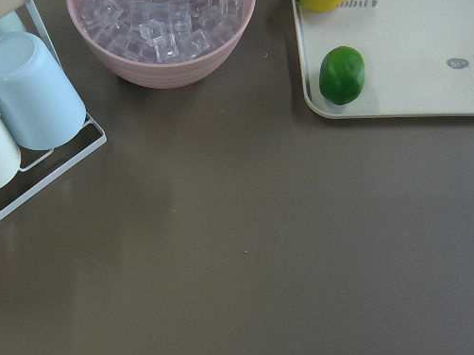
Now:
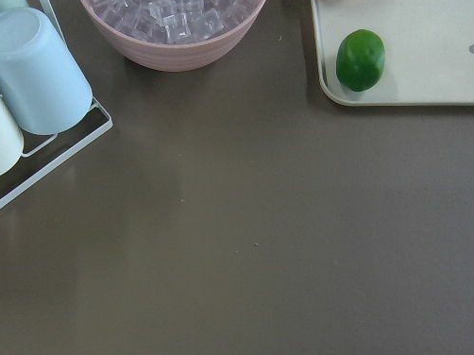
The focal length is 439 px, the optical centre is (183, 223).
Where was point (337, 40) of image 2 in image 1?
[320, 56]
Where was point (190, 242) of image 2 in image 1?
[181, 250]
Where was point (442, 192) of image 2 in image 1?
[423, 199]
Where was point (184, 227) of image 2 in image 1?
[175, 236]
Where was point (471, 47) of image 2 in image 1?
[449, 61]
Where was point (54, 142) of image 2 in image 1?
[50, 156]
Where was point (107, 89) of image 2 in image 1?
[100, 105]
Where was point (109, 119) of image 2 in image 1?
[102, 134]
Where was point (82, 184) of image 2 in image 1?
[77, 197]
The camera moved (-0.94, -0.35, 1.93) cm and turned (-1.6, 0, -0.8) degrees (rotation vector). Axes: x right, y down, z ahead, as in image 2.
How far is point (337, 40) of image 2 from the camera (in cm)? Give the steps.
Match in image 1: (320, 56)
Lens distortion: small
With the camera's turn undone = (320, 56) rotated by (1.6, 0, 0.8) degrees = (324, 44)
Shift in x = 324 − 337 = -13 px
Pixels from centre = 324 − 183 = 141 px
Depth = (focal length × move right − pixels from centre × move ahead) ÷ shift = (439 × (-0.94) − 141 × 1.93) ÷ (-13) = (-412.66 − 272.13) ÷ (-13) = -684.79 ÷ (-13) = 52.7 cm
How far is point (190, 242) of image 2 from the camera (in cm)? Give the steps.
Match in image 1: (181, 250)
Lens distortion: small
With the camera's turn undone = (181, 250) rotated by (1.6, 0, 0.8) degrees = (181, 238)
Shift in x = 181 − 190 = -9 px, too small to triangulate
Depth by eye ≈ 45.7 cm
